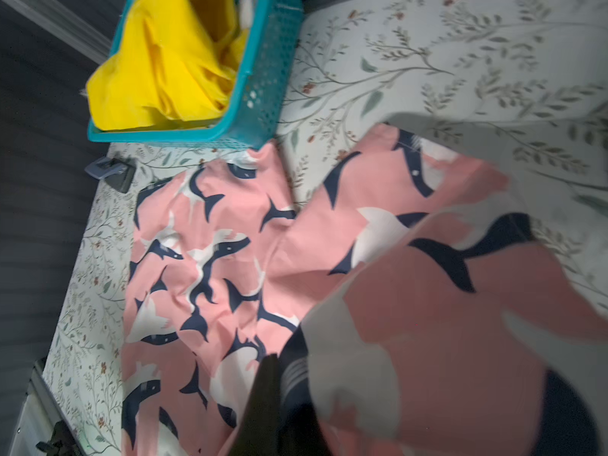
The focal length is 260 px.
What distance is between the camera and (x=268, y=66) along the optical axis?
282mm

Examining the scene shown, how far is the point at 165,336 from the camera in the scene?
0.366 meters

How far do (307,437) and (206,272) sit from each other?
12.85 inches

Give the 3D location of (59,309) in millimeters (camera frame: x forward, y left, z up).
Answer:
(586, 607, -189)

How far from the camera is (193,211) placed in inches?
15.48

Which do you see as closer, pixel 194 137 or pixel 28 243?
pixel 194 137

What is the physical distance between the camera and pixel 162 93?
27.7 cm

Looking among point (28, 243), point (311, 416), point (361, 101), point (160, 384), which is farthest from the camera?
point (28, 243)

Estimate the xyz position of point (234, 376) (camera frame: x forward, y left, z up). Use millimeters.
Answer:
(283, 79, -155)

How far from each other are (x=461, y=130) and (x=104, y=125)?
47.8cm

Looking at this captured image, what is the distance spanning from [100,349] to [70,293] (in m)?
0.199

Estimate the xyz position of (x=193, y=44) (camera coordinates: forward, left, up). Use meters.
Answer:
(0.214, 0.097, 0.150)

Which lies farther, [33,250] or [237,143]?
[33,250]

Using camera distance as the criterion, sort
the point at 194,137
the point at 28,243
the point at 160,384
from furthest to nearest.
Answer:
the point at 28,243 > the point at 160,384 > the point at 194,137

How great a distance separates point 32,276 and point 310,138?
0.692 meters

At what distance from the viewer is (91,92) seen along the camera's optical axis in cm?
37.4

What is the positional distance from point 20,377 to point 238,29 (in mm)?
848

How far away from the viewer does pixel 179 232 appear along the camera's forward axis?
15.85 inches

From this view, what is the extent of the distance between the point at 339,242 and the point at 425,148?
102 mm

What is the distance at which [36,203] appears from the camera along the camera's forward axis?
509 mm

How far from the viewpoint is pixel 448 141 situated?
9.60 inches

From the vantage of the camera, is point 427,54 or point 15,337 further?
point 15,337

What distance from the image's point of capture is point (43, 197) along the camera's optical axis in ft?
1.699
